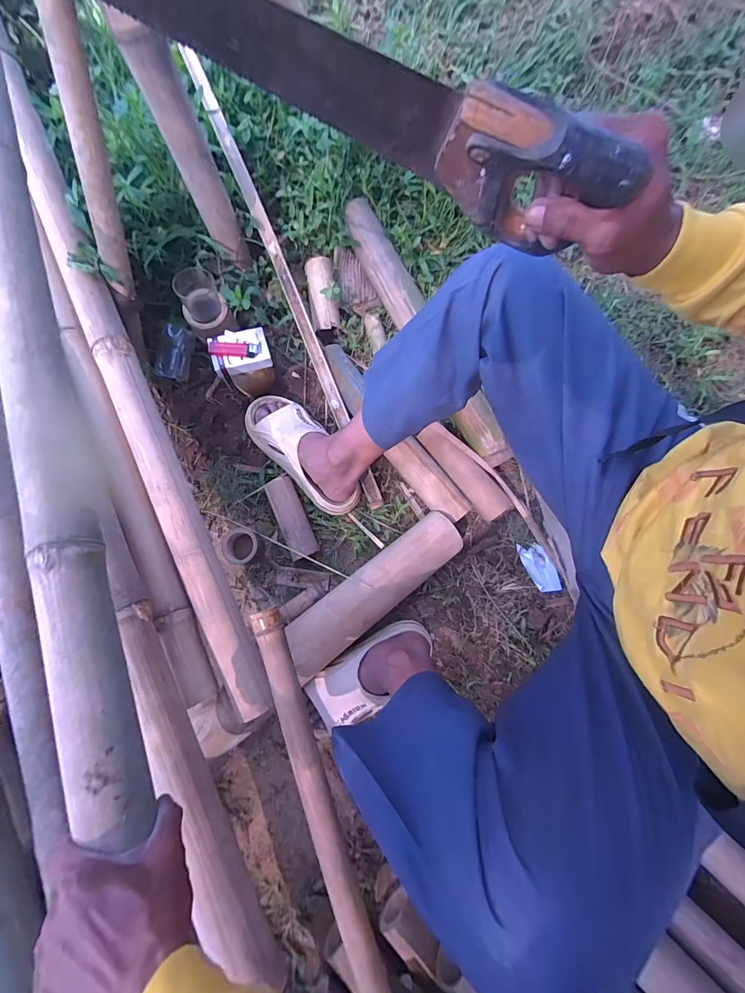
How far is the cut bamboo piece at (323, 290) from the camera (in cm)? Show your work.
Endpoints: (317, 256), (328, 331)
Actual span ≈ 15.1 cm
Span in the image = √((328 - 317)² + (331 - 256)²) = 76 px
Focal length ≈ 380 px
Depth = focal length · actual span / span in the image = 380 · 15.1 / 76 = 75.5 cm
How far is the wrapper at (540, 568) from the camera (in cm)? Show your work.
Endpoints: (527, 546), (554, 594)
Actual span ≈ 10.6 cm
Span in the image = √((554 - 527)² + (594 - 546)²) = 55 px
Depth = focal length · actual span / span in the image = 380 · 10.6 / 55 = 73.2 cm
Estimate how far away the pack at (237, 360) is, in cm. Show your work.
Endpoints: (211, 360), (267, 343)
Actual span ≈ 10.4 cm
Span in the image = √((267 - 211)² + (360 - 343)²) = 59 px
Depth = focal length · actual span / span in the image = 380 · 10.4 / 59 = 67.0 cm
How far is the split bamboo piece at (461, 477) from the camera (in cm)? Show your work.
Endpoints: (427, 427), (501, 516)
Actual span ≈ 21.9 cm
Span in the image = √((501 - 427)² + (516 - 427)²) = 116 px
Depth = focal length · actual span / span in the image = 380 · 21.9 / 116 = 71.7 cm
